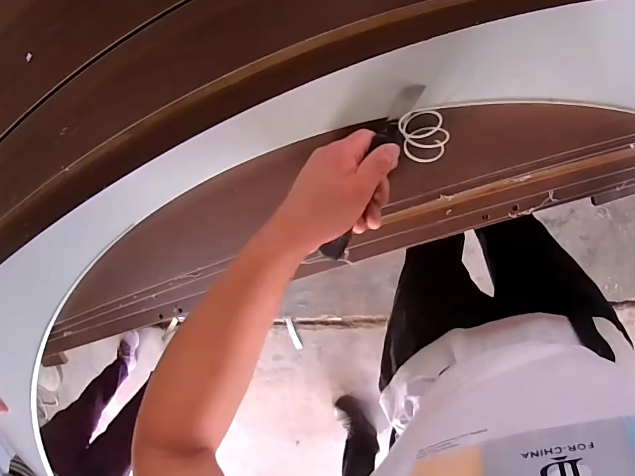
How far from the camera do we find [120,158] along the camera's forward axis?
48.6 centimetres

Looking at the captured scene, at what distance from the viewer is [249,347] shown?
0.37 m

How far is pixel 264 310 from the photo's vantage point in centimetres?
37.7

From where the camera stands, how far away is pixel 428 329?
1.986 ft

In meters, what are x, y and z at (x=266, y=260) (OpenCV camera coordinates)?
(-0.044, 0.019, 0.369)

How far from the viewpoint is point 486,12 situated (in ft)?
1.18

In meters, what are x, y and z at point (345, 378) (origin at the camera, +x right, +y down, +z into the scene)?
(0.103, 0.557, 1.624)

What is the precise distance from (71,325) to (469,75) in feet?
2.28

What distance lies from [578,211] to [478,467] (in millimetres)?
1363

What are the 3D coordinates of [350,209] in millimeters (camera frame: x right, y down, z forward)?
(29, -25, 379)

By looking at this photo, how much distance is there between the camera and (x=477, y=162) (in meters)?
0.43

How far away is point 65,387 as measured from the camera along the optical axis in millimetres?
1950

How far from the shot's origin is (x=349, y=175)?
1.223 ft

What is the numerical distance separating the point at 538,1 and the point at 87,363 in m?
2.10

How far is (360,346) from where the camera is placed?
153.0 cm
